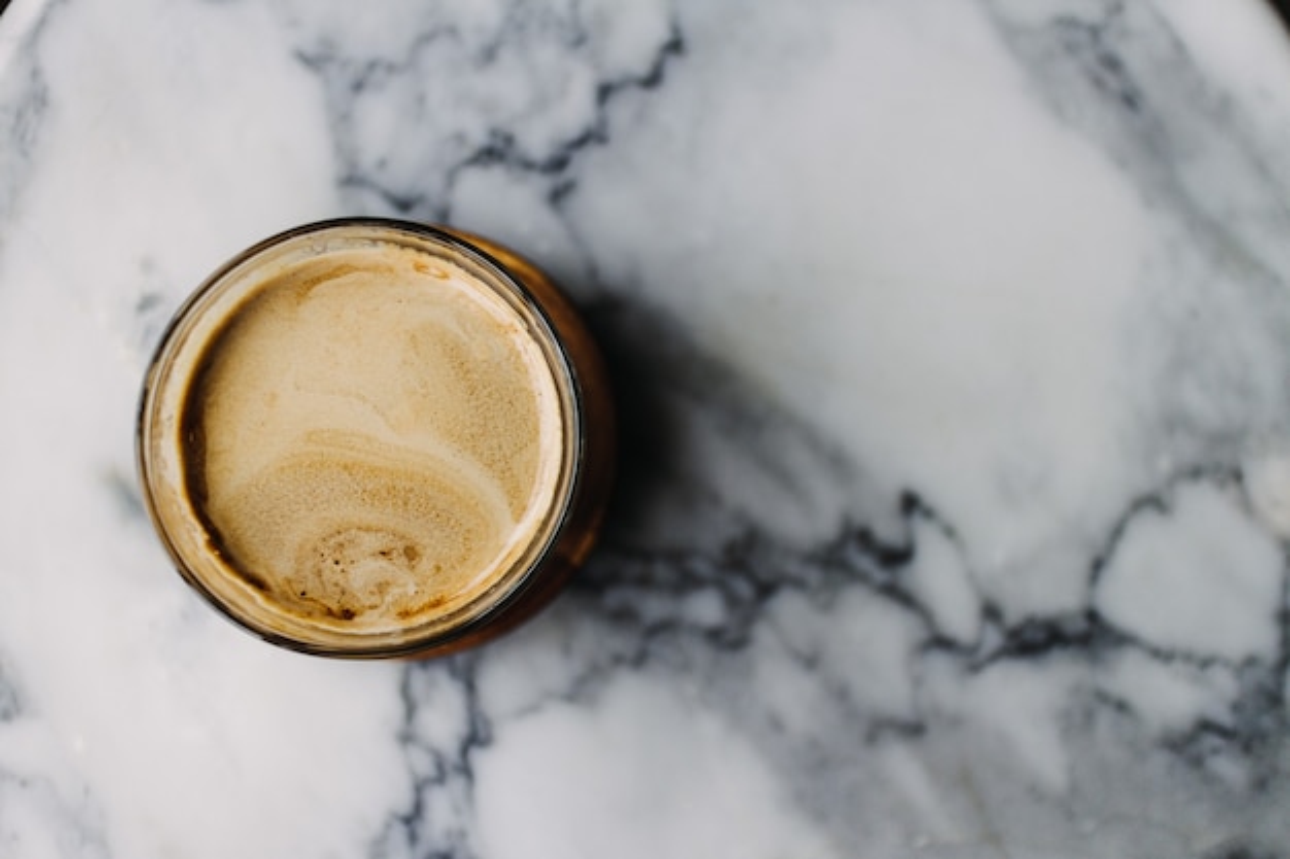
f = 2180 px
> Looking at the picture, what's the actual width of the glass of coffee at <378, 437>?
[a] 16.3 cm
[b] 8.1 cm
b
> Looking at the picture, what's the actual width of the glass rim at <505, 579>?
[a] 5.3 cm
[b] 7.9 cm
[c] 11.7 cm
b
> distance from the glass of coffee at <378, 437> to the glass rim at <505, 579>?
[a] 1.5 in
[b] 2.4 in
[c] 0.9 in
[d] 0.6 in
a
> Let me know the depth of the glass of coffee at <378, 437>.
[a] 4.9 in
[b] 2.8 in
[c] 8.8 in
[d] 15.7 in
d
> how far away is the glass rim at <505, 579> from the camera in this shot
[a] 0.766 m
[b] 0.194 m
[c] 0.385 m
c
